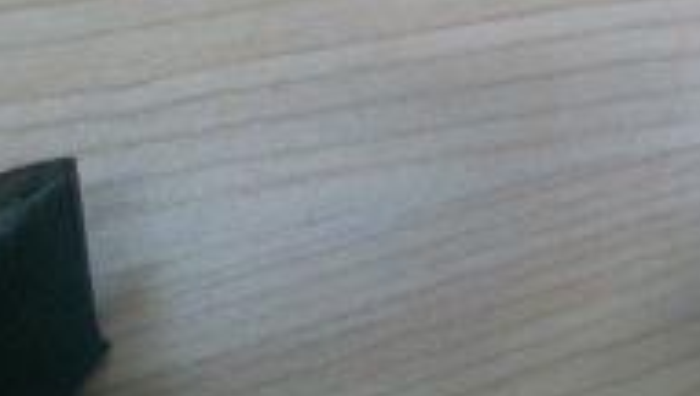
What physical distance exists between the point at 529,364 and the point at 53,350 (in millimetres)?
54

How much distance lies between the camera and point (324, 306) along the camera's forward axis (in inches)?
3.97

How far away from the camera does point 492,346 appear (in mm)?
98

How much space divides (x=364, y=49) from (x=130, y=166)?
3.7cm

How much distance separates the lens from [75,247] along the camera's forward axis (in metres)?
0.082

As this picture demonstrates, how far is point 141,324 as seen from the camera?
101mm

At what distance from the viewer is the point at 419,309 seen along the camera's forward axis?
0.100 meters

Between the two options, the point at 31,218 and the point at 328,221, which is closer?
the point at 31,218

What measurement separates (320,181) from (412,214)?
13mm

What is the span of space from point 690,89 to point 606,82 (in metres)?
0.012

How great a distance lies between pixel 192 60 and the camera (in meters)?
0.116

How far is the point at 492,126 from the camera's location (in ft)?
0.360

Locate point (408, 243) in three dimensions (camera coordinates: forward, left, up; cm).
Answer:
(10.3, -0.8, -0.6)

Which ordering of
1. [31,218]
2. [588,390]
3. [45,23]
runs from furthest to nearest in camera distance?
[45,23] → [588,390] → [31,218]

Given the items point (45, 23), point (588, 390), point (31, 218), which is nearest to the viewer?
point (31, 218)

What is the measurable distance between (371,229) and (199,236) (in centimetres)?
2.2

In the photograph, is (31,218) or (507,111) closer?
(31,218)

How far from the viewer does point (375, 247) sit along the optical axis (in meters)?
0.104

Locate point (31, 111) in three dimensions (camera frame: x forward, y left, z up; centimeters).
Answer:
(11.4, 4.5, 1.2)

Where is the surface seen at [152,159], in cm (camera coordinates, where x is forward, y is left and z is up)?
(11.0, 2.7, 0.5)

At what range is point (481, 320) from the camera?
9.9 centimetres

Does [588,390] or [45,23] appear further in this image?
[45,23]

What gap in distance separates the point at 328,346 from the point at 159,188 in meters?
0.031
